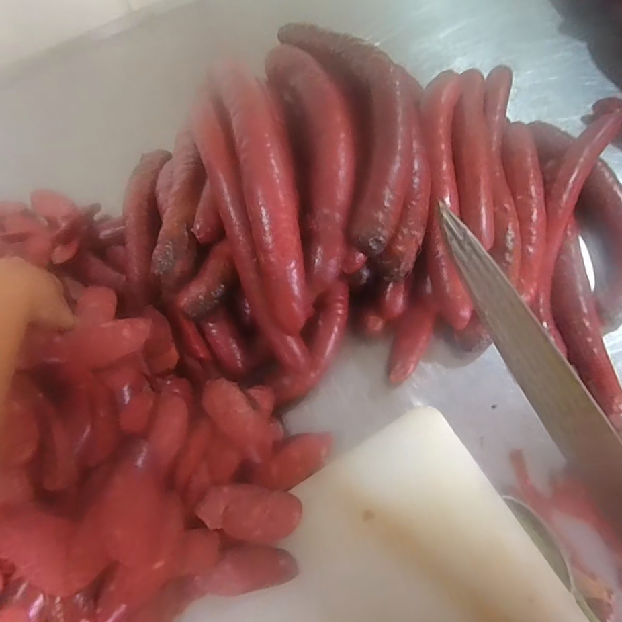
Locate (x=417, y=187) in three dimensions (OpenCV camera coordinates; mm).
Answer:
(99, -114, 358)

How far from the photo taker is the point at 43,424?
29.1 centimetres

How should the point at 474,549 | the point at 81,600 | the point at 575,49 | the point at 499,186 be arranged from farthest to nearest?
1. the point at 575,49
2. the point at 499,186
3. the point at 474,549
4. the point at 81,600

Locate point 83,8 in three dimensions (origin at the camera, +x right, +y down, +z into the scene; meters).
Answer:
(-1.057, -1.407, 1.797)

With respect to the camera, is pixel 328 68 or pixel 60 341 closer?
pixel 60 341

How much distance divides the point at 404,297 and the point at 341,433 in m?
0.16

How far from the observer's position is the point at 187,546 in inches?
12.92

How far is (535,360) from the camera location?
26.1 centimetres

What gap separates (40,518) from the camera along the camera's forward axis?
28.5cm

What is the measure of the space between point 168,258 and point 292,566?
0.957 feet

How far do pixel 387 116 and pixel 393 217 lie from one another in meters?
0.10

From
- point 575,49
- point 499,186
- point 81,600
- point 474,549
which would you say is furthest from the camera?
point 575,49

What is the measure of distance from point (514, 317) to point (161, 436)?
291 mm

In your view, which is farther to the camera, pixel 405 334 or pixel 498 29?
pixel 498 29

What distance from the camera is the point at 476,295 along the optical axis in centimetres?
26.9

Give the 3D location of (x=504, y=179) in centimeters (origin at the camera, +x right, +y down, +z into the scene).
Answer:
(21.5, -14.5, 42.8)

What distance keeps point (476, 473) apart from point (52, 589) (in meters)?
0.36

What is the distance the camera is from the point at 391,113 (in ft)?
1.11

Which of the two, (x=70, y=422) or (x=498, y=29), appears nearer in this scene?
(x=70, y=422)

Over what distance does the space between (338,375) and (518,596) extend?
0.812 ft

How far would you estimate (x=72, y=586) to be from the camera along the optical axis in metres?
0.30

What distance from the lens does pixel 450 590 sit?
33.4cm

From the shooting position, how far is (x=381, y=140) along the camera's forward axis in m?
0.34
